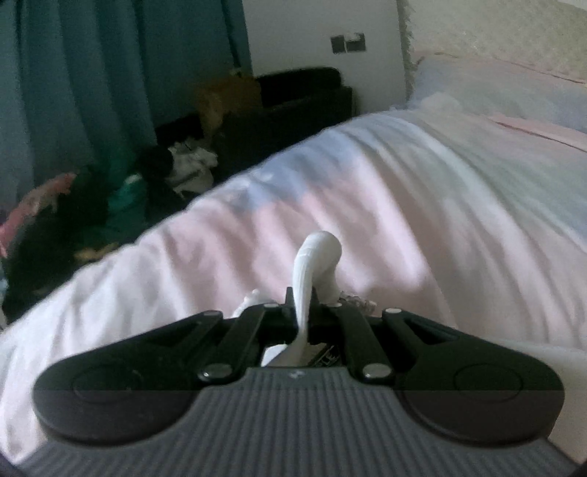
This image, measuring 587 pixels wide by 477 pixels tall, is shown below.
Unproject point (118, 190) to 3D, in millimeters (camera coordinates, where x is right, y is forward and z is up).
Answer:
(-561, 710, 136)

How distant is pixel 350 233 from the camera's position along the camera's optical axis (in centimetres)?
22.5

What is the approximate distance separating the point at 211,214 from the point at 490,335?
0.270 metres

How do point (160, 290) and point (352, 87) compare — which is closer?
point (160, 290)

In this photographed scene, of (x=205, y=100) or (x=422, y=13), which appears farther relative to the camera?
(x=205, y=100)

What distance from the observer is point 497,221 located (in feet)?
0.708

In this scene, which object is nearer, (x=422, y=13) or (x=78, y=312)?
(x=78, y=312)

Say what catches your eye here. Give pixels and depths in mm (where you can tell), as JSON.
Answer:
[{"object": "pink sheet", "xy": [403, 220], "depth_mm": 222}, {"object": "white garment", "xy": [317, 257]}]

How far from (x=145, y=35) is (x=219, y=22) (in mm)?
457

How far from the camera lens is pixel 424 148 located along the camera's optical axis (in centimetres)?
35.6

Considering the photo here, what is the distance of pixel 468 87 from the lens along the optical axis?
542mm

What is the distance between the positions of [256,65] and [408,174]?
1498 mm

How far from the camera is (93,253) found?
0.576 m

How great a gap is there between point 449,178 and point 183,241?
0.299m

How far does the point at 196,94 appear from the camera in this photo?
4.040ft

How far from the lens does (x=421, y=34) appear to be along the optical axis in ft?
2.249

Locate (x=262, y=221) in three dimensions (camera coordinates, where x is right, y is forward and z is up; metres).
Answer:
(-0.035, 0.256, 0.013)

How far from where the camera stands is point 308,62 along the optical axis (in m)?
1.172
